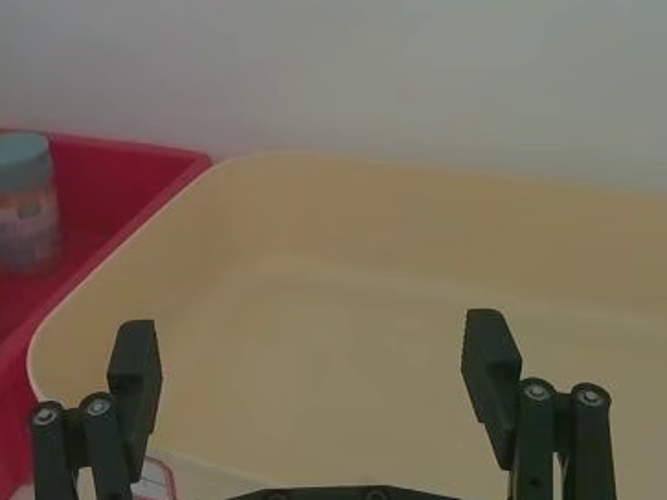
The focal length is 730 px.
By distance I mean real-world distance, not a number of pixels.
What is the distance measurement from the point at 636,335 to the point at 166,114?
31.2 centimetres

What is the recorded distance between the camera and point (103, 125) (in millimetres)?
482

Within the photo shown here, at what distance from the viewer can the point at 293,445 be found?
34.0 cm

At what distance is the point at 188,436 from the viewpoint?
0.340 m

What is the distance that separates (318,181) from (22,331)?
0.671ft

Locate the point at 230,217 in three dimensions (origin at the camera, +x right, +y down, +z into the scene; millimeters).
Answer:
(-62, -20, 433)

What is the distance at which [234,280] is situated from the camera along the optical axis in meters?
0.443

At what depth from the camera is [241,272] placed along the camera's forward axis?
0.449 metres

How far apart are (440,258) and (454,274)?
0.044 feet

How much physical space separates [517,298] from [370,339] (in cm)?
9.2

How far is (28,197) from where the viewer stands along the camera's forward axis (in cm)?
41.5

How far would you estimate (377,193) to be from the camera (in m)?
0.432

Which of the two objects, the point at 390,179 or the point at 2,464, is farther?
the point at 390,179

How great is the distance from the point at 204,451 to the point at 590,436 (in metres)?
0.224

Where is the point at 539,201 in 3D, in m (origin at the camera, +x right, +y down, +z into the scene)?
(0.113, -0.027, 0.407)

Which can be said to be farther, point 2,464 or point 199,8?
point 199,8

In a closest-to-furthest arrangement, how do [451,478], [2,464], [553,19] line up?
[2,464] < [451,478] < [553,19]

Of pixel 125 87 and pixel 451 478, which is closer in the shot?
pixel 451 478

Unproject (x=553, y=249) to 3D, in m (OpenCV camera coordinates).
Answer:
(0.123, -0.001, 0.416)

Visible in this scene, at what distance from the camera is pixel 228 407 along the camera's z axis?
359mm

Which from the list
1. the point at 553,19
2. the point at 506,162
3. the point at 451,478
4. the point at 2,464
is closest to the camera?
the point at 2,464

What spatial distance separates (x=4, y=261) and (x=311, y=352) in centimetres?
19.8

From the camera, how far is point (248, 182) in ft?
1.427
